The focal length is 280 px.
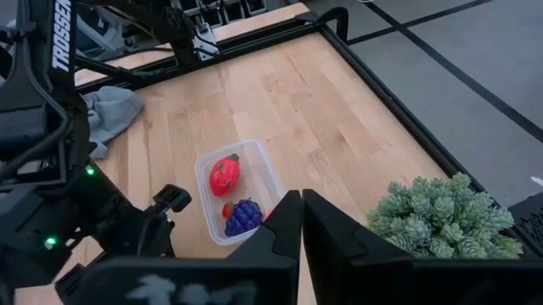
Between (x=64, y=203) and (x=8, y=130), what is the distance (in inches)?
3.16

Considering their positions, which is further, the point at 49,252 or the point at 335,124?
the point at 335,124

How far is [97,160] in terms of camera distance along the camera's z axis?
0.58 metres

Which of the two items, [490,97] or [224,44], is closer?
[224,44]

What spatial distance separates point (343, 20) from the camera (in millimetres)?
753

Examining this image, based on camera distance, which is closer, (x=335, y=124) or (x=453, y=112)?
(x=335, y=124)

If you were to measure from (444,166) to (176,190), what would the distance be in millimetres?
422

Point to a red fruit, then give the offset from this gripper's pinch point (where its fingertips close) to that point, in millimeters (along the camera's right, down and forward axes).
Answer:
(224,174), offset (-90, 15, 349)

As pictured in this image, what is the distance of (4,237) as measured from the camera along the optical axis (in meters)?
0.21

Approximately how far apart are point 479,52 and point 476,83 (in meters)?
0.34

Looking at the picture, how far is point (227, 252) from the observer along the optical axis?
424mm

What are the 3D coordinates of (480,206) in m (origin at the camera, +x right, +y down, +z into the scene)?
(0.217, 0.054, 0.283)

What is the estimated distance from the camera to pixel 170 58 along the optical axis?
73.8 cm

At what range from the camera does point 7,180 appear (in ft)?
0.80

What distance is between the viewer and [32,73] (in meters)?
0.26

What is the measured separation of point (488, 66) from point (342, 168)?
6.290 ft

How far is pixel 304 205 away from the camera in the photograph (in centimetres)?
9.0

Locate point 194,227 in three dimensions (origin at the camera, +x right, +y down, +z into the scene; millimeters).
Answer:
(-129, 122, 457)
